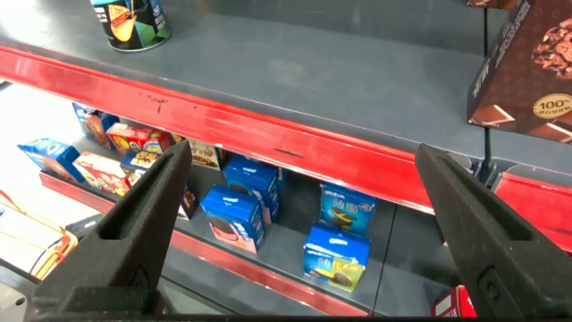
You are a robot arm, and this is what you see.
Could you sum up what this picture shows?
A gripper's dark fingers face grey shelves with red edges, holding small colourful packaged boxes, a can and a larger brown box.

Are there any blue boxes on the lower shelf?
Yes, several.

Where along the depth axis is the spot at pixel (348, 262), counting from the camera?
46.8 centimeters

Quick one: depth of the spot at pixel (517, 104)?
19.1 centimeters

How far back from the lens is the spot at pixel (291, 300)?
61.1 centimeters

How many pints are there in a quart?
Two pints

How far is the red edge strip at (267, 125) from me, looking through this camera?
24.4 centimeters

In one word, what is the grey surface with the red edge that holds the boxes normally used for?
Storage

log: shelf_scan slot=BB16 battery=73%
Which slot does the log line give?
The log line gives slot BB16.

